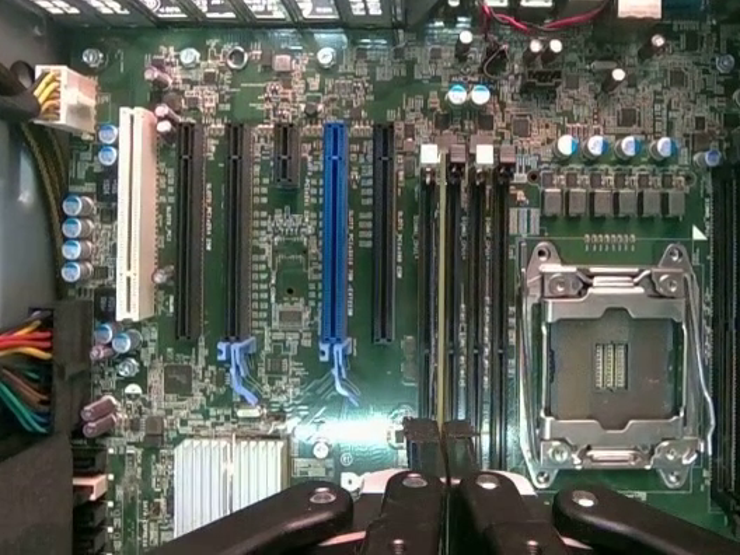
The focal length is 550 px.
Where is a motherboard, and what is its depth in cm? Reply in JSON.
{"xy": [509, 236], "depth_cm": 23.4}
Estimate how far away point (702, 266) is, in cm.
23.4
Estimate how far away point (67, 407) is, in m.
0.216
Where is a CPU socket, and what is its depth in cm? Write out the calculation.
Pixel: (615, 397)
Opposite edges: (615, 266), (615, 468)
Apparent size = 468 − 266 = 202 px
Physical size ≈ 8.4 cm
Depth = focal length × physical size / apparent size = 550 × 8.4 / 202 = 22.9 cm
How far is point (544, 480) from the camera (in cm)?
23.2
